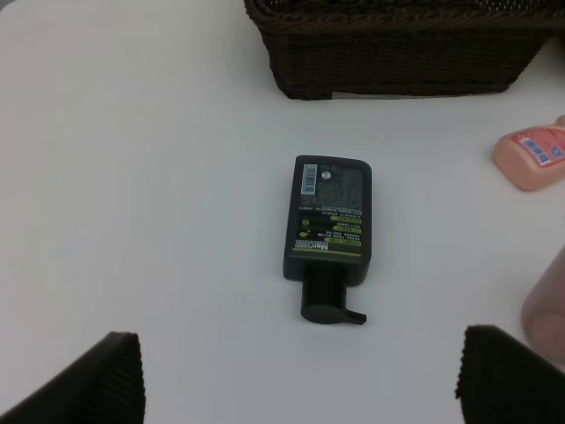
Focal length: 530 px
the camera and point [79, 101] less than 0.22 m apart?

no

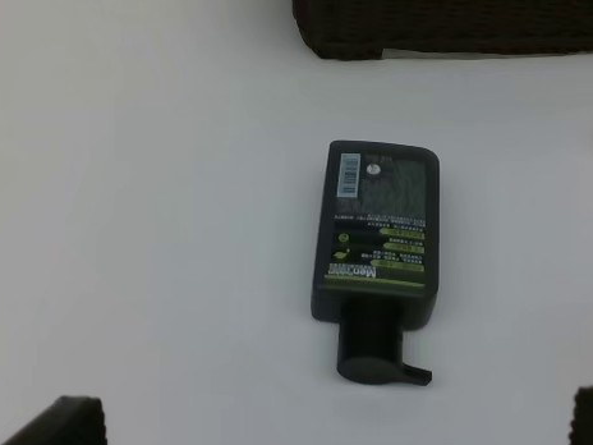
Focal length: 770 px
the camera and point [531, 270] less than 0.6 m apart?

yes

